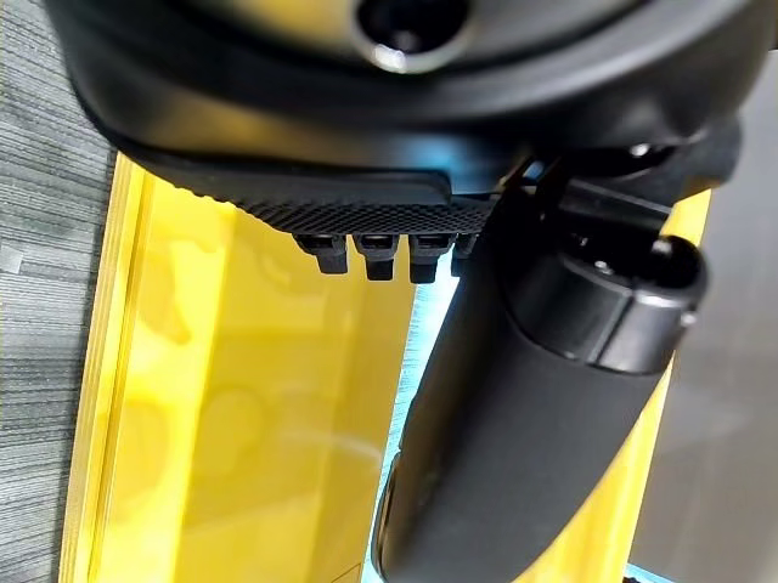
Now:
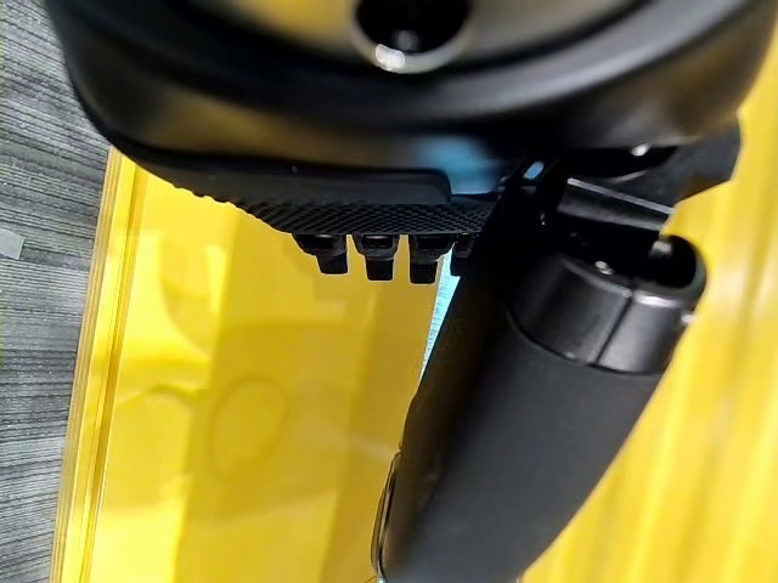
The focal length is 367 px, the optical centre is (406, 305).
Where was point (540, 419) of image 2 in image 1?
on the gripper
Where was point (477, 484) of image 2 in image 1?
on the gripper
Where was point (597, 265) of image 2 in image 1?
on the gripper
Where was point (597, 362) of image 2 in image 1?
on the gripper
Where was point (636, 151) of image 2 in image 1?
on the gripper
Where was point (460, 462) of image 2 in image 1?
on the gripper
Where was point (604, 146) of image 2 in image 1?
on the gripper
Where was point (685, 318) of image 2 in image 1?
on the gripper
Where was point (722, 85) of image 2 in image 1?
on the gripper
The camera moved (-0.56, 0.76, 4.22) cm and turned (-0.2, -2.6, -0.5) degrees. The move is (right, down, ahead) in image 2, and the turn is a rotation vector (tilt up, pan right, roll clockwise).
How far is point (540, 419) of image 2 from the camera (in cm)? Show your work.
Match in image 1: it moves with the camera, so can't triangulate
Estimated depth ≈ 6.0 cm
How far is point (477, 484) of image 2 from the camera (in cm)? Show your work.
Match in image 1: it moves with the camera, so can't triangulate
Estimated depth ≈ 7.0 cm
